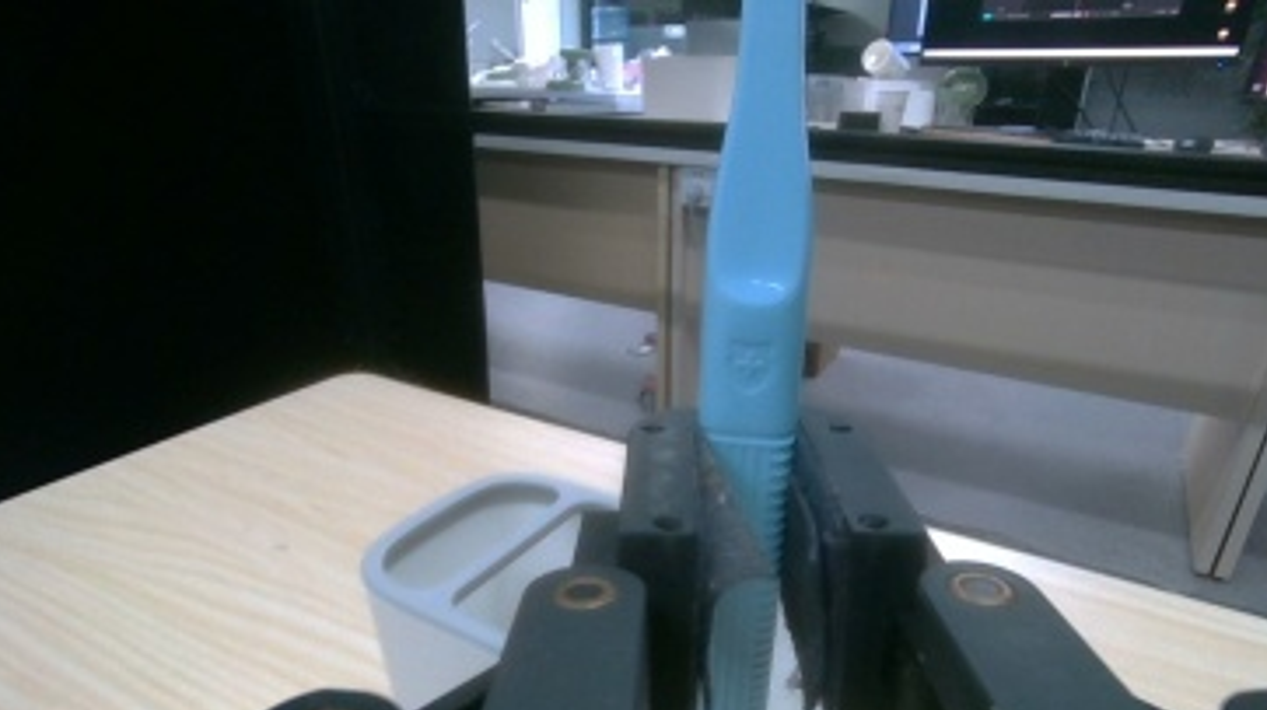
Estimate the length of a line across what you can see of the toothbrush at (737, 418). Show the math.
Real span ≈ 1.2 cm
Edge pixels: (700, 416), (794, 423)
Span in pixels = √((794 − 700)² + (423 − 416)²) = 94 px
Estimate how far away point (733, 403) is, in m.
0.092
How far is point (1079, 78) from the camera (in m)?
1.587
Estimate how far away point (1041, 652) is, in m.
0.061
